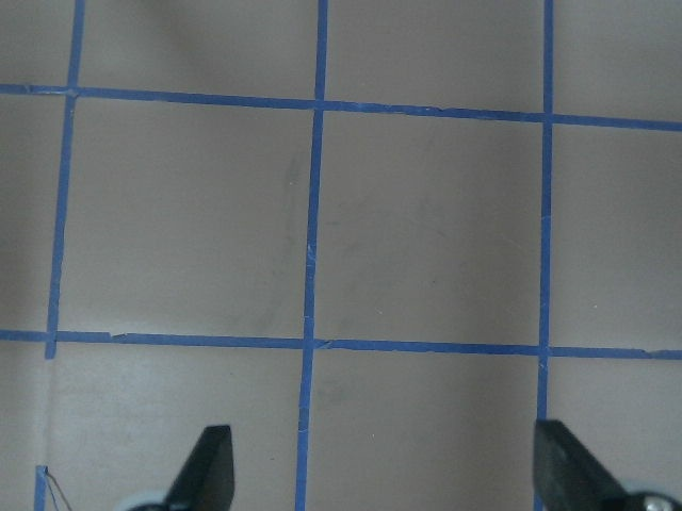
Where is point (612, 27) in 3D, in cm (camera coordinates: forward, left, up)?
(52.2, -28.5, 24.2)

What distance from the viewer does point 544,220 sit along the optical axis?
509mm

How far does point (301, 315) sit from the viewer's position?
49.0 cm

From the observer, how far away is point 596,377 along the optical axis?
0.51 meters

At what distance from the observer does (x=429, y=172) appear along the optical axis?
503mm

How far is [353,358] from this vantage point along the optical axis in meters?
0.49

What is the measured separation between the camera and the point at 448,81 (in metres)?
0.51

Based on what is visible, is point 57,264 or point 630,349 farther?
point 630,349

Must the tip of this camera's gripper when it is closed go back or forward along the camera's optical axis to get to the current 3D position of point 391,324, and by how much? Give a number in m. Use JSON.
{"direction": "forward", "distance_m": 0.335}

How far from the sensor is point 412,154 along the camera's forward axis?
0.50 metres

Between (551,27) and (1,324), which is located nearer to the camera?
(1,324)

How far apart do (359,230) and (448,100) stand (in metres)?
0.16

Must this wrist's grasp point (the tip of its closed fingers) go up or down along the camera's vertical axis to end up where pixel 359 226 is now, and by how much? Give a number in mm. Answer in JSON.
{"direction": "up", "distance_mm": 87}

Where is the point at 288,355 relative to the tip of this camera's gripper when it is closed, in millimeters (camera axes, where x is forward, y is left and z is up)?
(327, 66, -40)

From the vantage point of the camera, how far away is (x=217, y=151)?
49.1 centimetres

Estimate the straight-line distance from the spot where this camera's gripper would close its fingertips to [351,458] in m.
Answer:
0.36

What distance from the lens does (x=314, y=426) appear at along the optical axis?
48.6 cm

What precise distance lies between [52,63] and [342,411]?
1.465 ft

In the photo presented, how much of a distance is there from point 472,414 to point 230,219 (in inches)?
12.18

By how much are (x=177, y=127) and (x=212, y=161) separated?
0.159 feet

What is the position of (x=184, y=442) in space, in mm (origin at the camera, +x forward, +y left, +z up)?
(478, 153, -180)

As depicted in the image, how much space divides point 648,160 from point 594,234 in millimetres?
100

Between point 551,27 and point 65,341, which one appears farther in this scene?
point 551,27

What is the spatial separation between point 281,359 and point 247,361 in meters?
0.03

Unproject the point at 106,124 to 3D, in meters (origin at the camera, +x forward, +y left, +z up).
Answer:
(0.486, 0.233, 0.129)
